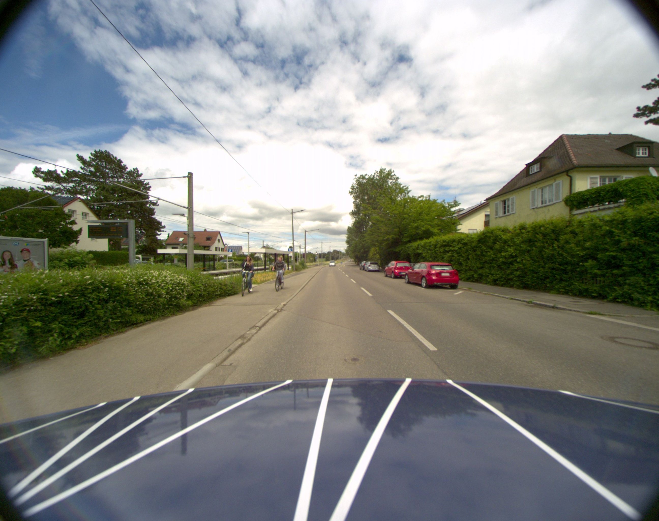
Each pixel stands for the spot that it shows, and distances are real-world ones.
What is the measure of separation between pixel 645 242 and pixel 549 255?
256cm

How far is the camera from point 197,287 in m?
8.31

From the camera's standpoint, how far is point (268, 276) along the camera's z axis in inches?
846

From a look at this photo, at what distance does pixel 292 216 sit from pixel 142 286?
90.4 ft

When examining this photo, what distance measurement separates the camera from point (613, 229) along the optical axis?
24.1 ft

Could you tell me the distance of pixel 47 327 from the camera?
3.91 meters

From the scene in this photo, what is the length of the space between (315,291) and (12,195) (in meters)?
31.3

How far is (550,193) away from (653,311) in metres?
14.9

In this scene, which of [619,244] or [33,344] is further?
[619,244]

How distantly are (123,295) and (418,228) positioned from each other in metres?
26.9

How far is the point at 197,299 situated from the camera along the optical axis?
8.16m

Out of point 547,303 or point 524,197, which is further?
point 524,197

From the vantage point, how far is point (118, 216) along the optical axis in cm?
3869

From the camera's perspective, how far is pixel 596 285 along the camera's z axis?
8.14 metres

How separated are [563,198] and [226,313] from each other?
73.4 feet

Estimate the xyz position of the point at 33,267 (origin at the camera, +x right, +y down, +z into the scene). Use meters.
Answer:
(-8.79, 0.14, 6.84)

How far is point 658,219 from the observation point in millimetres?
6364

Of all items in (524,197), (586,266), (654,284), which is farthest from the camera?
(524,197)

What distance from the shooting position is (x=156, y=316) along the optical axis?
6.37 metres

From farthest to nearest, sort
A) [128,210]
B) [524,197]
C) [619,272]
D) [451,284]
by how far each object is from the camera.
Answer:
[128,210]
[524,197]
[451,284]
[619,272]

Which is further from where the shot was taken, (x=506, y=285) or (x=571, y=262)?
(x=506, y=285)

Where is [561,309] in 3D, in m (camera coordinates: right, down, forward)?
(7.23, 1.45, 7.25)

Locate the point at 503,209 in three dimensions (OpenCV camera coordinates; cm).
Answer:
(1639, -505, 2198)
